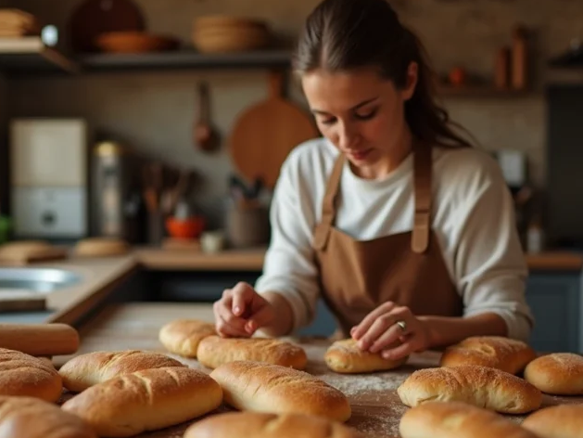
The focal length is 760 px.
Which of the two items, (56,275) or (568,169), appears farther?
(568,169)

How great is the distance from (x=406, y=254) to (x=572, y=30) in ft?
8.38

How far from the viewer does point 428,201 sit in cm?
193

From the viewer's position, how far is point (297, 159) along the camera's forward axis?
2.12 m

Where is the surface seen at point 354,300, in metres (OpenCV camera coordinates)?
(0.17, 0.22, 2.02)

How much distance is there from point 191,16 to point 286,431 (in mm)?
3504

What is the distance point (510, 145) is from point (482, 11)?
71 centimetres

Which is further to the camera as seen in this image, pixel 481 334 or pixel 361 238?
pixel 361 238

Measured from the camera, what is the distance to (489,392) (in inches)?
45.5

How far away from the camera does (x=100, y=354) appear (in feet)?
4.16

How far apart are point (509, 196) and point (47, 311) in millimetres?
1201

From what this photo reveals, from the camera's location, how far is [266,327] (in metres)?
1.73

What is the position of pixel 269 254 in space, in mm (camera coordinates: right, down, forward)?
(-61, 97, 2060)

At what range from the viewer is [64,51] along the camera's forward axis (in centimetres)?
406

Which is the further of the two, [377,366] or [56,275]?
[56,275]

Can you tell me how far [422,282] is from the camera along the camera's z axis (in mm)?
1947

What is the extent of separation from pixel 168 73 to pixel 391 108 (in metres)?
2.56

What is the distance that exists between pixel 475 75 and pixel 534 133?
0.44 metres

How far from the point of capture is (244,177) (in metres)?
4.12

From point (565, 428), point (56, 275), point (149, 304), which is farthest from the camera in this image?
point (56, 275)

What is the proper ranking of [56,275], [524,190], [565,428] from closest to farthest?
1. [565,428]
2. [56,275]
3. [524,190]

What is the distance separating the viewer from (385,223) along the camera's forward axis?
199 centimetres

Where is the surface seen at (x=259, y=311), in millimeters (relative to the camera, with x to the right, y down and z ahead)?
(-73, 207, 1692)
